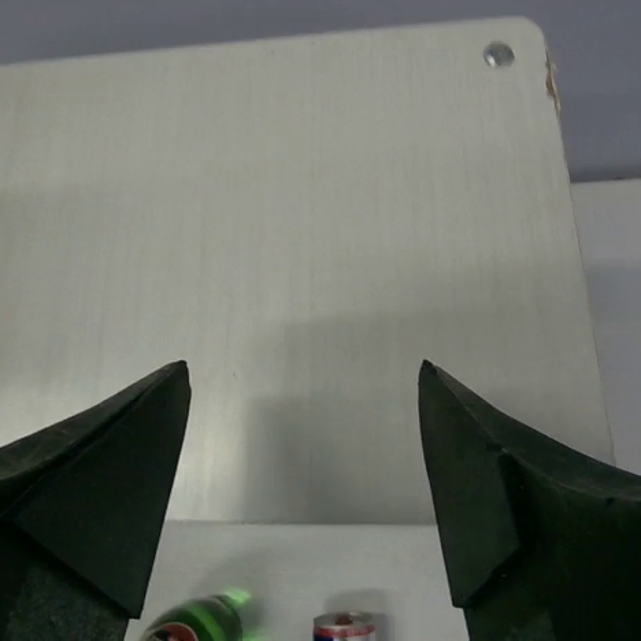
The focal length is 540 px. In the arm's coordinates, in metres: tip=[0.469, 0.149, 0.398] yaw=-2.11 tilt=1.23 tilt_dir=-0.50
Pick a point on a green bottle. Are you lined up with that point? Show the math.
Green bottle: at (204, 619)
Going straight down, the gripper lands at: (319, 399)
Gap right in the picture: about -0.134 m
Gap up in the picture: about -0.120 m
Picture right, in the arm's axes = (cos(yaw), sin(yaw)) = (cos(-2.11), sin(-2.11)) = (-0.513, -0.858)
Picture up, in the arm's axes = (-sin(yaw), cos(yaw)) = (0.858, -0.513)
Move = gap right * picture right + gap up * picture up = -0.134 * (-0.513, -0.858) + (-0.120) * (0.858, -0.513) = (-0.034, 0.177) m
Goal = tip + move = (0.469, 0.149) + (-0.034, 0.177) = (0.435, 0.326) m
Length of the move = sqrt((-0.034)^2 + 0.177^2) = 0.180 m
Lined up (within 0.02 m)? 0.180 >= 0.02, so no
